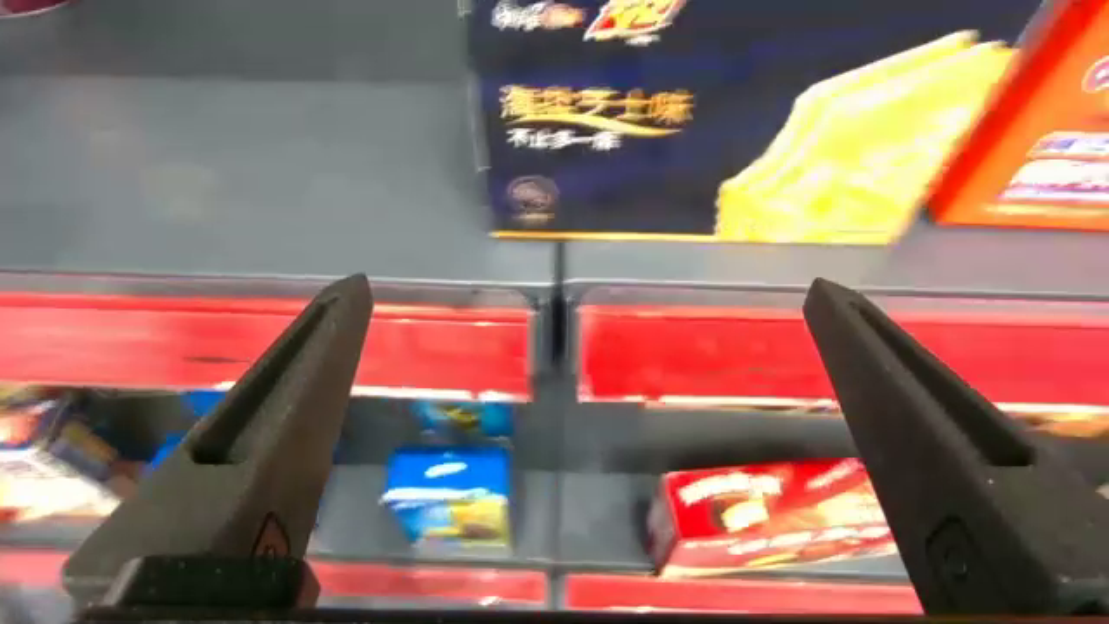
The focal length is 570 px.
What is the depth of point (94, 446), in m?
0.498
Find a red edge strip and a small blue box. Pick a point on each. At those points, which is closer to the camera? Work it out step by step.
Red edge strip: pixel (479, 586), depth ≈ 52.8 cm
Small blue box: pixel (444, 496), depth ≈ 44.7 cm
Compare the depths: 44.7 < 52.8
Answer: small blue box
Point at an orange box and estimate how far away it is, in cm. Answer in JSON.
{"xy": [1026, 179], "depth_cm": 20.8}
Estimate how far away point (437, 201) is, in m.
0.242
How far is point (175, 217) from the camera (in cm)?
23.6
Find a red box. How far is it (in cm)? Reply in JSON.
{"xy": [759, 517], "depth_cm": 44.7}
